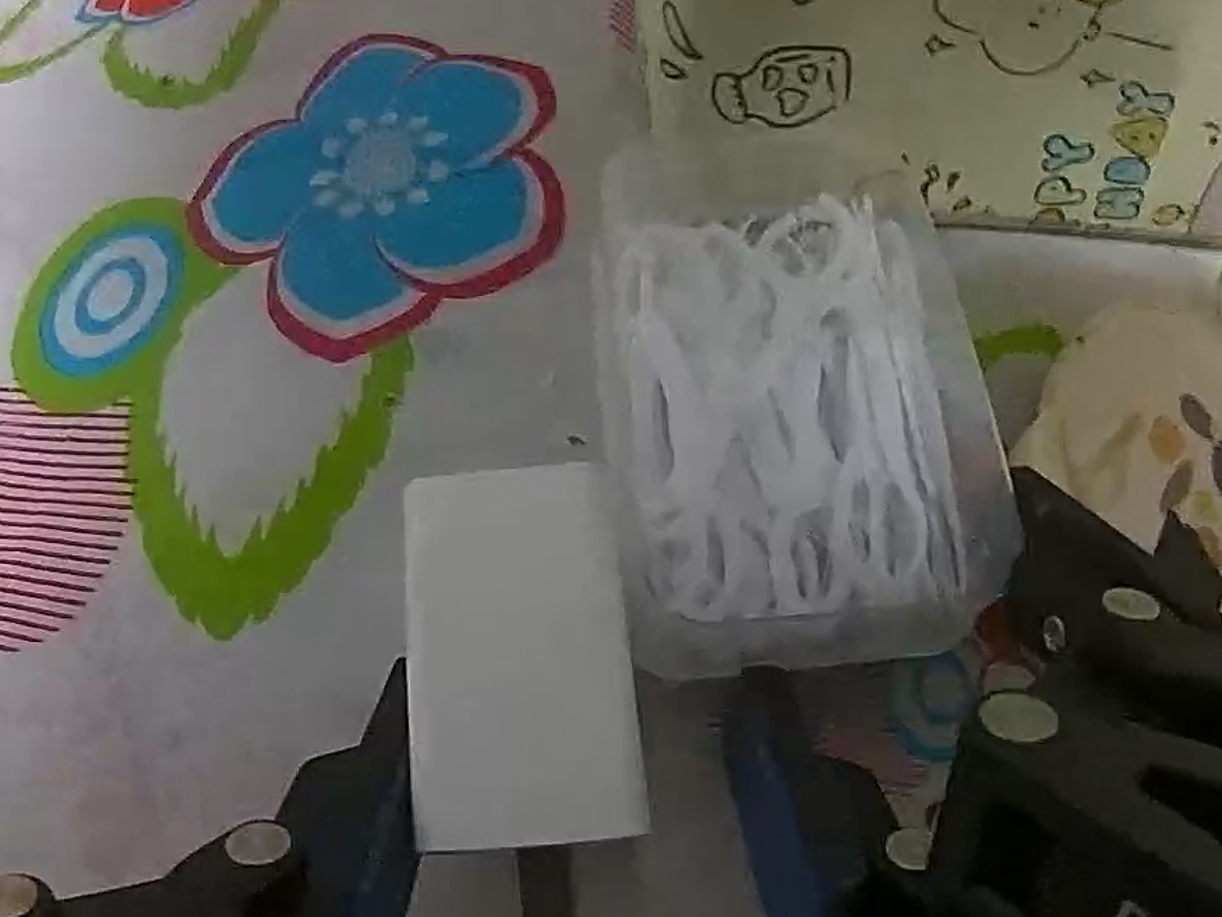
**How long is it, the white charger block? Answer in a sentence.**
That's around 4.3 cm.

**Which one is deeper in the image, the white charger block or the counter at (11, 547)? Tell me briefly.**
Looks like the counter.

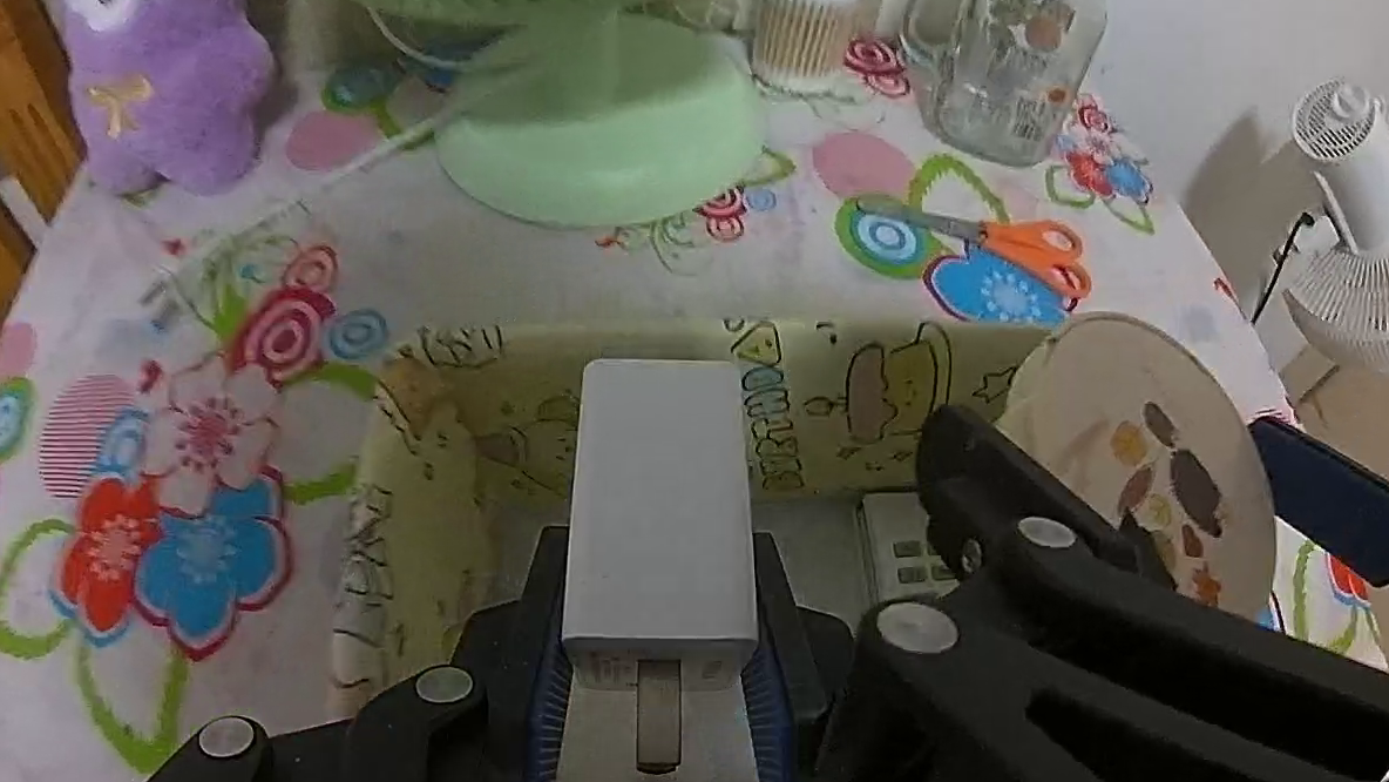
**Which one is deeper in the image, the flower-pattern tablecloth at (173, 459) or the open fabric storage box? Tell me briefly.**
Looks like the flower-pattern tablecloth.

